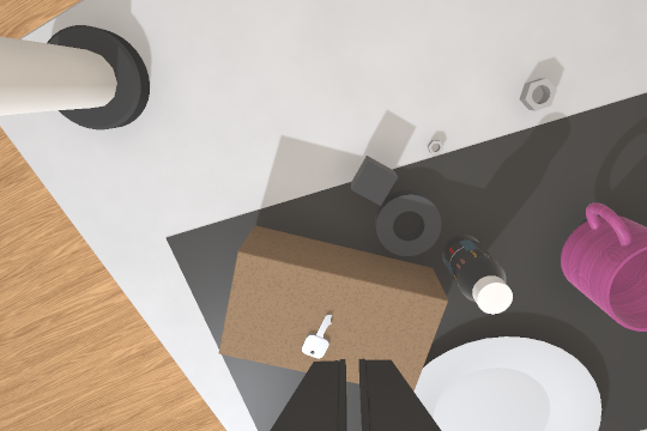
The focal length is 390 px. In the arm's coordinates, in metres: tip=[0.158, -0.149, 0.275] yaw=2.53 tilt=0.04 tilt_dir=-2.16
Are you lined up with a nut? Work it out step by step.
Nut: pixel (439, 150)
Where the gripper would land: (347, 170)
Error right in the image ≈ 0.091 m
Error up in the image ≈ 0.019 m
Image right, in the arm's axes = (cos(yaw), sin(yaw)) = (cos(2.53), sin(2.53)) = (-0.819, 0.574)
Image up, in the arm's axes = (-sin(yaw), cos(yaw)) = (-0.574, -0.819)
Move = error right * image right + error up * image up = 0.091 * (-0.819, 0.574) + 0.019 * (-0.574, -0.819) = (-0.085, 0.037) m
Goal = tip + move = (0.158, -0.149) + (-0.085, 0.037) = (0.073, -0.112) m
Length of the move = sqrt((-0.085)^2 + 0.037^2) = 0.093 m
Lined up (within 0.02 m)? 0.093 >= 0.02, so no
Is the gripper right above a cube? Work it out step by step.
Cube: pixel (374, 181)
Where the gripper would land: (347, 170)
Error right in the image ≈ 0.025 m
Error up in the image ≈ -0.004 m
Image right, in the arm's axes = (cos(yaw), sin(yaw)) = (cos(2.53), sin(2.53)) = (-0.819, 0.574)
Image up, in the arm's axes = (-sin(yaw), cos(yaw)) = (-0.574, -0.819)
Move = error right * image right + error up * image up = 0.025 * (-0.819, 0.574) + (-0.004) * (-0.574, -0.819) = (-0.018, 0.018) m
Goal = tip + move = (0.158, -0.149) + (-0.018, 0.018) = (0.140, -0.131) m
Length of the move = sqrt((-0.018)^2 + 0.018^2) = 0.025 m
Lined up (within 0.02 m)? 0.025 >= 0.02, so no
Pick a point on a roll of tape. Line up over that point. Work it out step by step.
Roll of tape: pixel (415, 238)
Where the gripper would land: (347, 170)
Error right in the image ≈ 0.067 m
Error up in the image ≈ -0.070 m
Image right, in the arm's axes = (cos(yaw), sin(yaw)) = (cos(2.53), sin(2.53)) = (-0.819, 0.574)
Image up, in the arm's axes = (-sin(yaw), cos(yaw)) = (-0.574, -0.819)
Move = error right * image right + error up * image up = 0.067 * (-0.819, 0.574) + (-0.070) * (-0.574, -0.819) = (-0.015, 0.096) m
Goal = tip + move = (0.158, -0.149) + (-0.015, 0.096) = (0.143, -0.053) m
Length of the move = sqrt((-0.015)^2 + 0.096^2) = 0.097 m
Already lined up (within 0.02 m)? 0.097 >= 0.02, so no
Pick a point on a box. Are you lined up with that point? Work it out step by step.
Box: pixel (338, 285)
Where the gripper would land: (347, 170)
Error right in the image ≈ -0.011 m
Error up in the image ≈ -0.092 m
Image right, in the arm's axes = (cos(yaw), sin(yaw)) = (cos(2.53), sin(2.53)) = (-0.819, 0.574)
Image up, in the arm's axes = (-sin(yaw), cos(yaw)) = (-0.574, -0.819)
Move = error right * image right + error up * image up = -0.011 * (-0.819, 0.574) + (-0.092) * (-0.574, -0.819) = (0.062, 0.069) m
Goal = tip + move = (0.158, -0.149) + (0.062, 0.069) = (0.220, -0.080) m
Length of the move = sqrt(0.062^2 + 0.069^2) = 0.093 m
Lined up (within 0.02 m)? 0.093 >= 0.02, so no
